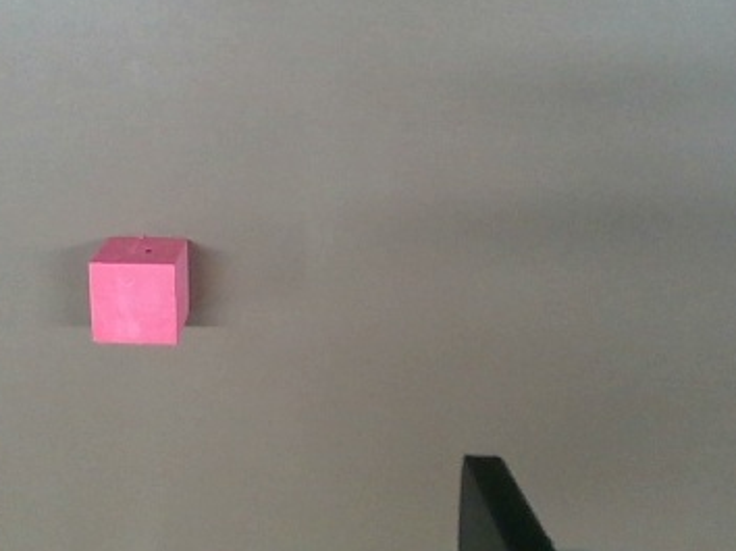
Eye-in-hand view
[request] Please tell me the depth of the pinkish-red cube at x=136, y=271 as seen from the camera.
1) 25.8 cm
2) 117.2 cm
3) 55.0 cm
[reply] 3)
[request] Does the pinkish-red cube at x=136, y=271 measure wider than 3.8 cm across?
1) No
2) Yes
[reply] 2)
